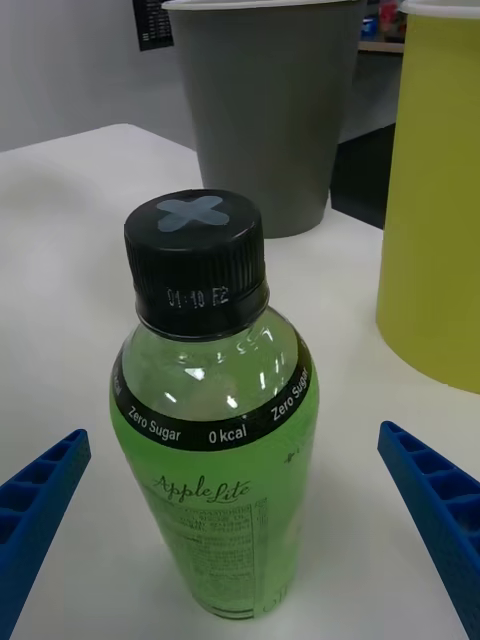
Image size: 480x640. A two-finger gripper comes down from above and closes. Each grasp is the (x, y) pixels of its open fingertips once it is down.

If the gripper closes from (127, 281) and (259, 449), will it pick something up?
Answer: Yes

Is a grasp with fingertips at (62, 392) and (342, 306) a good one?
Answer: Yes

